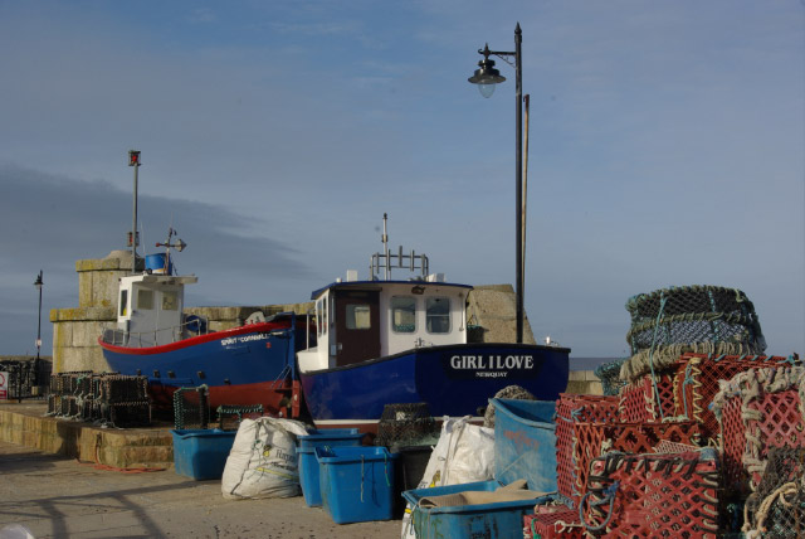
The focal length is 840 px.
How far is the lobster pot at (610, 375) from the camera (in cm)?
792.0
